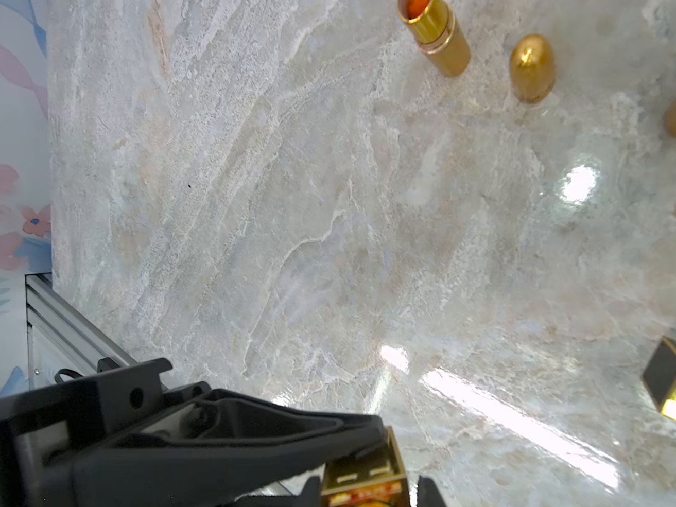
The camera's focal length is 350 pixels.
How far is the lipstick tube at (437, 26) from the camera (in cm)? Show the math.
Actual size ≈ 2.0 cm
Edges: (416, 40), (455, 16)
Size in the image = √((455 - 416)² + (40 - 16)²) = 46 px
Distance = focal length × actual size / size in the image = 350 × 2.0 / 46 = 15.2 cm
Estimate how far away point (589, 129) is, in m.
0.167
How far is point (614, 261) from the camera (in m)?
0.170
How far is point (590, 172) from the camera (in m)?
0.169
